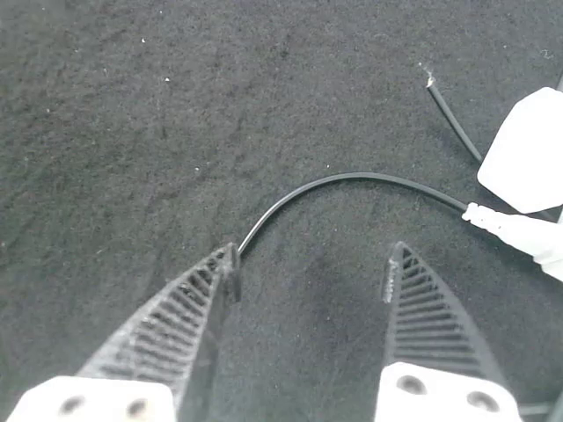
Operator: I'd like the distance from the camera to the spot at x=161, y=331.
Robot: Approx. 9.2 cm.
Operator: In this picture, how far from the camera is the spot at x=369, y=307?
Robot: Approx. 16.8 cm.
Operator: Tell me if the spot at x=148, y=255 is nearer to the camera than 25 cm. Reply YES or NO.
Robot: YES.
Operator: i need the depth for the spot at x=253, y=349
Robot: Approx. 16.2 cm.
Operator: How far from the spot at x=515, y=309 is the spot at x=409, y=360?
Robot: Approx. 11.1 cm.
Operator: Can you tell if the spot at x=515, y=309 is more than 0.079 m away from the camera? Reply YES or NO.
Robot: YES.
